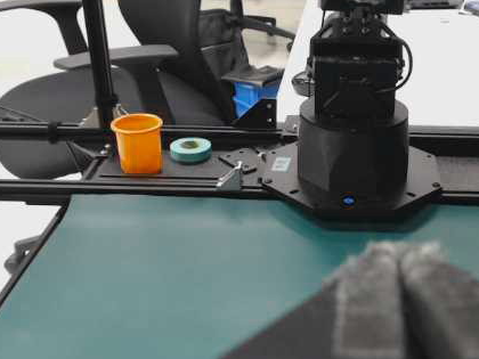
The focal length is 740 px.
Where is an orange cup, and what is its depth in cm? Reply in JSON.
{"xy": [138, 143], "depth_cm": 85.6}
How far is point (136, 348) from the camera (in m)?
0.60
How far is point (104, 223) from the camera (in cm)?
77.1
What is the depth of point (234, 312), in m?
0.64
